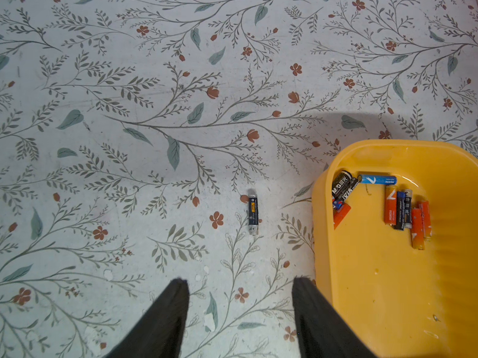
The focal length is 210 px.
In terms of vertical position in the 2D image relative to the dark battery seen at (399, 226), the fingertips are further down.
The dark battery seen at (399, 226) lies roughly 21.8 cm from the fingertips.
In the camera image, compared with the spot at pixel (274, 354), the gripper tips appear higher.
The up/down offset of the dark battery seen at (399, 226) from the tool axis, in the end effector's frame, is 6.6 cm down.
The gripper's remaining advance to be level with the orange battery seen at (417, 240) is 10.9 cm.
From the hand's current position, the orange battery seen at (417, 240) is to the right.
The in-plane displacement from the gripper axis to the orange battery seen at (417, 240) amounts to 19.2 cm right and 7.8 cm down.
